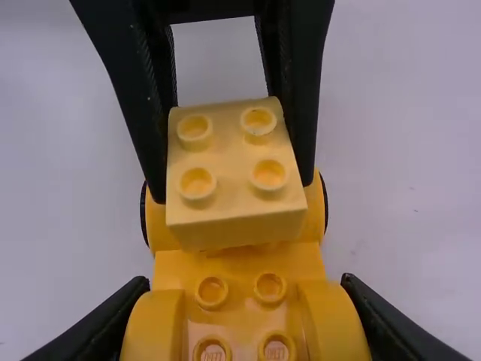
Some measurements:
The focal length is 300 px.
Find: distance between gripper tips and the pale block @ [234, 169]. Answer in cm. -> 4.4 cm
